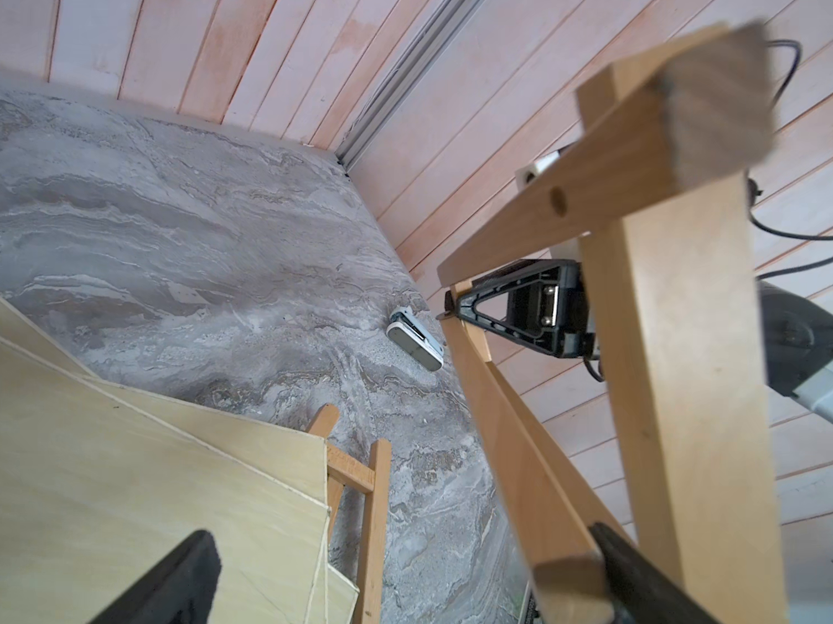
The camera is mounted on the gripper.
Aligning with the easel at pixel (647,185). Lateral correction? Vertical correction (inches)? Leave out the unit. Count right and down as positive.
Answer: (+1.6, -3.2)
